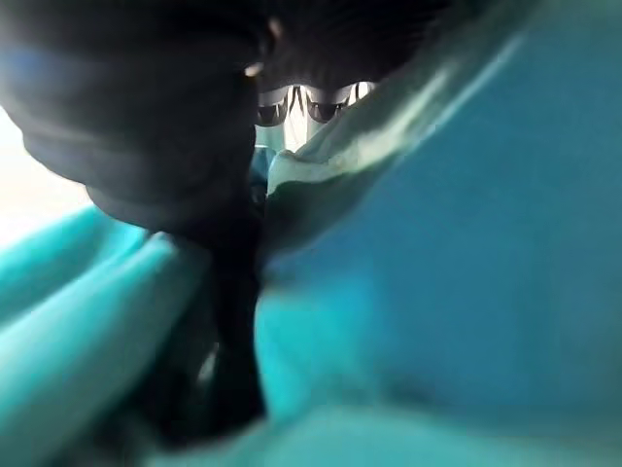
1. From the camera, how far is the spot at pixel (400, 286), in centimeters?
It's roughly 6.8 centimeters from the lens.
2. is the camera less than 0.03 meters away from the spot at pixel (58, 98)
No
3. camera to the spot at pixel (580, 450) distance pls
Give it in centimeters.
Depth: 4.5 centimeters.
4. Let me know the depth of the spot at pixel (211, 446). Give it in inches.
It's roughly 2.1 inches from the lens.
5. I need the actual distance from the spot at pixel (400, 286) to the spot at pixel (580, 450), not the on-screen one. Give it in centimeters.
That's roughly 3.8 centimeters.
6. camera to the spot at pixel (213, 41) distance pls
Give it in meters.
About 0.067 meters from the camera.
